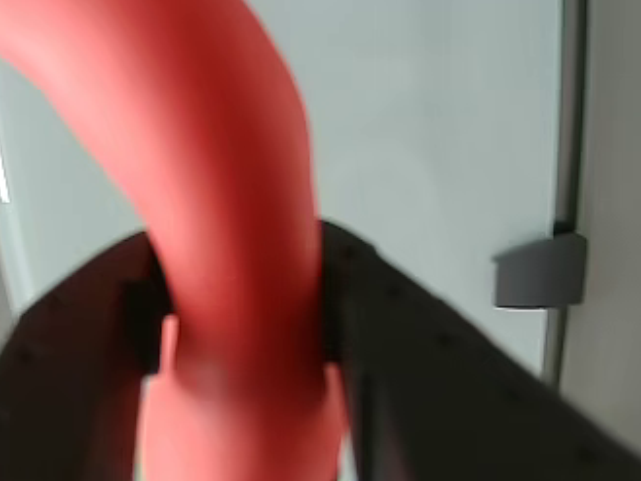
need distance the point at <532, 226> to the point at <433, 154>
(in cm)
About 9.5 cm

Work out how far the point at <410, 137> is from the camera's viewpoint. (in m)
About 0.520 m

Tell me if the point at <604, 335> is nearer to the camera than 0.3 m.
No

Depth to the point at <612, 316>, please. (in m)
About 0.546 m

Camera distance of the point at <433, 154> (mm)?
About 527 mm

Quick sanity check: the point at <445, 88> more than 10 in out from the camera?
Yes

